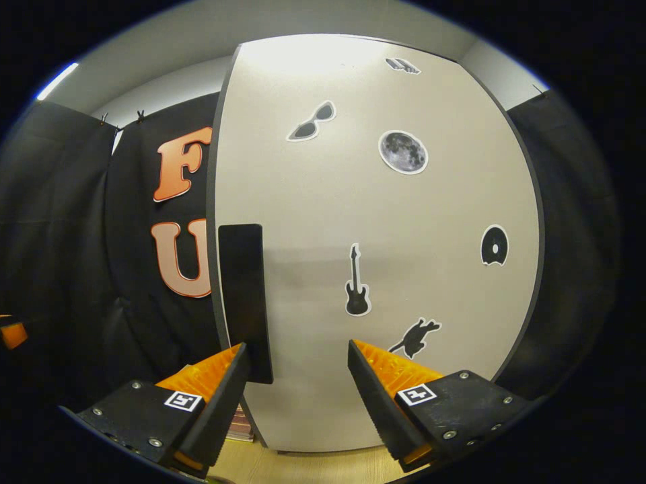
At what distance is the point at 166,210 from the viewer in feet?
1.746

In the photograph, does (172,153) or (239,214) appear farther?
(172,153)

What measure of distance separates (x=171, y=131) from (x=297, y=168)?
727 mm

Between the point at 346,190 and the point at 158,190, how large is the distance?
656 millimetres

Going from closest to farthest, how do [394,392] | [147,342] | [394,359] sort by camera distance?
[394,392] < [394,359] < [147,342]

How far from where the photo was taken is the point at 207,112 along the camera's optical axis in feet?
1.796

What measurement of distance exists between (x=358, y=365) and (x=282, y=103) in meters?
0.243

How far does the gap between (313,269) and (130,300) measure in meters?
0.713

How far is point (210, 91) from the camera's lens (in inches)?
21.81

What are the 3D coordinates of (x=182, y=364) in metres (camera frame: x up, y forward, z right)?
(-0.522, 0.555, -0.503)

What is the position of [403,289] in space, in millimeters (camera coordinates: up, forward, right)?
(-43, 163, 66)

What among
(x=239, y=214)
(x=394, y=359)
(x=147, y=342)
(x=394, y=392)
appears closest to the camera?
(x=394, y=392)

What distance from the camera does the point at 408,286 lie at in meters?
0.164

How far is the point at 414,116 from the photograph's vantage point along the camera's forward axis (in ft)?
0.535

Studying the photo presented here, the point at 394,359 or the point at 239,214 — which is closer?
the point at 394,359

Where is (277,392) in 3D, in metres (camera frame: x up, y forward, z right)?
(-0.163, 0.155, -0.037)

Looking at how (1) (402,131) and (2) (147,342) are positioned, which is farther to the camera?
(2) (147,342)

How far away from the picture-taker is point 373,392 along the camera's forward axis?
0.264ft

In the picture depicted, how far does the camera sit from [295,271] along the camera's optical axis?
0.526 ft

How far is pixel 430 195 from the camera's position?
165 mm

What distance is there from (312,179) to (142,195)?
688mm

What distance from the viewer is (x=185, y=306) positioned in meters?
0.557

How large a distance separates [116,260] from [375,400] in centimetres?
79.5
